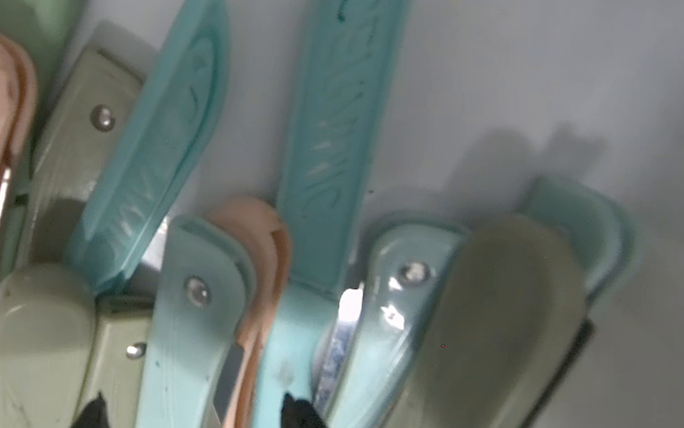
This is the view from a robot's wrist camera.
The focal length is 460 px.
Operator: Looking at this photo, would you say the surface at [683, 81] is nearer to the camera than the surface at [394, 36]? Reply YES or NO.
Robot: NO
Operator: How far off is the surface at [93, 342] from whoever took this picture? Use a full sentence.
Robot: The image puts the surface at [93, 342] at a depth of 10.2 cm.
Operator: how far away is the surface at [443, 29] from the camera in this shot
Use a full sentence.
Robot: Measured from the camera, the surface at [443, 29] is 10.4 cm away.
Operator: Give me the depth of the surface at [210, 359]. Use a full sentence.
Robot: Measured from the camera, the surface at [210, 359] is 10.5 cm away.
